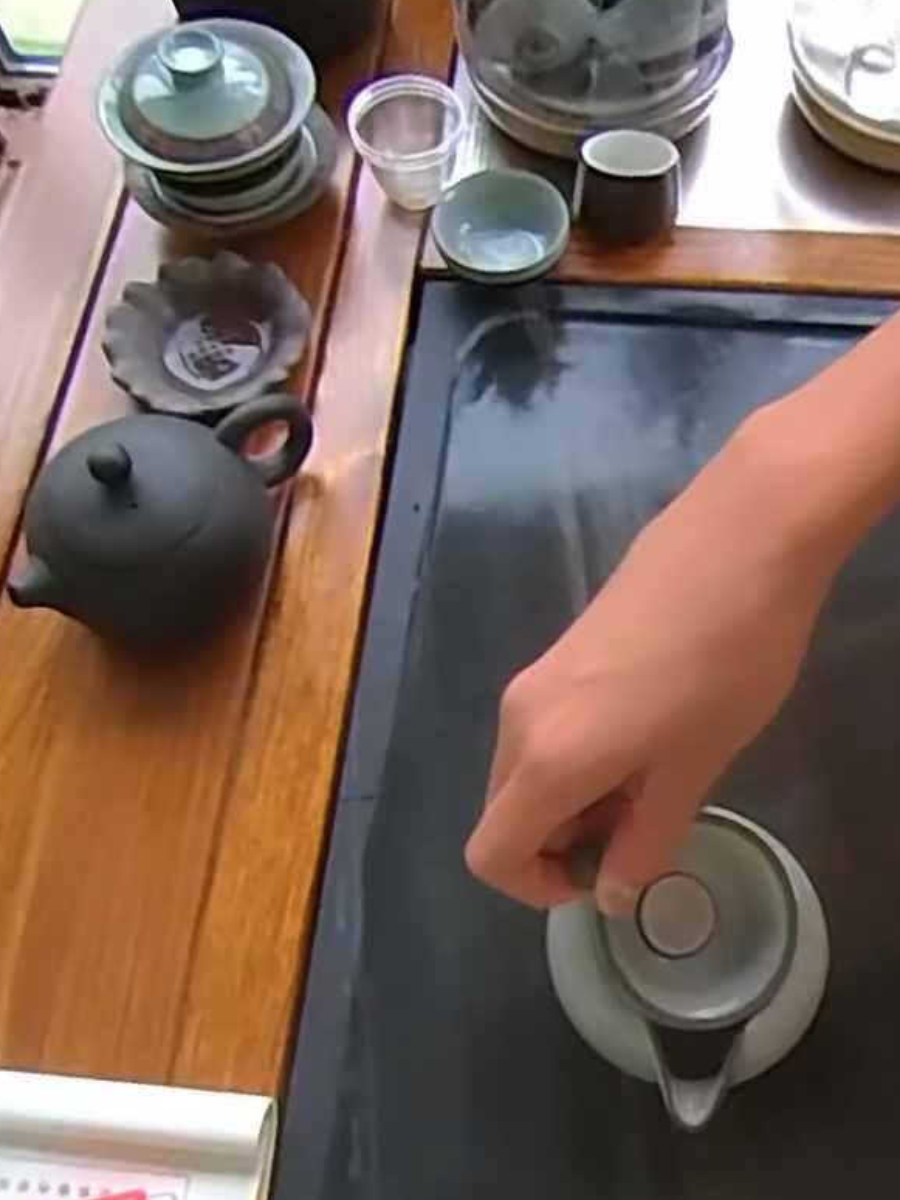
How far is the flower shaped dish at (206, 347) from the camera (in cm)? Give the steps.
Endpoints: (102, 333), (310, 333)
Physical size: about 9.8 cm
Size in the image = 310 - 102 = 208 px
Focal length: about 1060 px
Depth = focal length * physical size / size in the image = 1060 * 9.8 / 208 = 49.9 cm
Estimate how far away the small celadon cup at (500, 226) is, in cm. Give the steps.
Endpoints: (429, 226), (570, 226)
Physical size: about 6.9 cm
Size in the image = 570 - 429 = 141 px
Depth = focal length * physical size / size in the image = 1060 * 6.9 / 141 = 51.9 cm
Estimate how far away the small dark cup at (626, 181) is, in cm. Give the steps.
Endpoints: (626, 129), (626, 247)
Physical size: about 5.9 cm
Size in the image = 247 - 129 = 118 px
Depth = focal length * physical size / size in the image = 1060 * 5.9 / 118 = 53.0 cm
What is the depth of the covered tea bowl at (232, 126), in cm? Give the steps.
Endpoints: (101, 125), (334, 126)
Physical size: about 11.1 cm
Size in the image = sqrt((334 - 101)^2 + (126 - 125)^2) = 233 px
Depth = focal length * physical size / size in the image = 1060 * 11.1 / 233 = 50.5 cm
